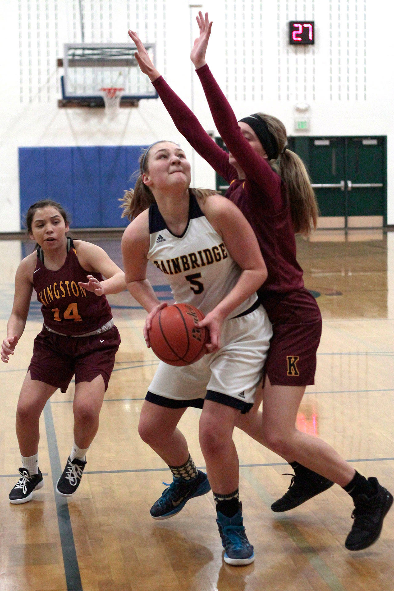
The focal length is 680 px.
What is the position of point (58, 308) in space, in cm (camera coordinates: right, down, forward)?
(-60, 6, 294)

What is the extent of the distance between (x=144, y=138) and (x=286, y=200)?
13925 millimetres

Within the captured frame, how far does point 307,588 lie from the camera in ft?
6.84

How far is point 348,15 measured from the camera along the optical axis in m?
16.1

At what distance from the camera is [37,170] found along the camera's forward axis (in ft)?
51.7

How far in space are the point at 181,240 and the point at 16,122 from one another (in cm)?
1436

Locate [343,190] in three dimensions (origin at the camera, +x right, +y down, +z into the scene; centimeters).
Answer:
(362, -258, 1681)

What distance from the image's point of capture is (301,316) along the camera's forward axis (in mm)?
2420

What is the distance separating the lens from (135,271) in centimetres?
249

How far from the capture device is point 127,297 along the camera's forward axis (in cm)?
821

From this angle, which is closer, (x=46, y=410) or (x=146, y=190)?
(x=146, y=190)

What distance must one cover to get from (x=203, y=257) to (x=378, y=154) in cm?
1548

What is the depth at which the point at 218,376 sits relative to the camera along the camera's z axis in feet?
7.57

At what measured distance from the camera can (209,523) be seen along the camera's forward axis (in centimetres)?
260

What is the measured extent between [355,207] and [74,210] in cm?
687

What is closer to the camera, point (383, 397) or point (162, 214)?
point (162, 214)

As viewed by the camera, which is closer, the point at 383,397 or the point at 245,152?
the point at 245,152

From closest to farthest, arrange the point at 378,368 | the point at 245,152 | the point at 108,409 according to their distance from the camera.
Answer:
the point at 245,152, the point at 108,409, the point at 378,368

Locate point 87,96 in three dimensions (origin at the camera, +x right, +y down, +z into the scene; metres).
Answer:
(-2.35, -4.29, 14.72)

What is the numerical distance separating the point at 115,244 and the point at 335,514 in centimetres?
1132

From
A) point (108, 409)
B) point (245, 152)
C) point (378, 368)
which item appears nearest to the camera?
point (245, 152)

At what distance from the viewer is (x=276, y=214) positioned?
241 cm

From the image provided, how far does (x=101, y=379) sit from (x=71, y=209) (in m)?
13.5
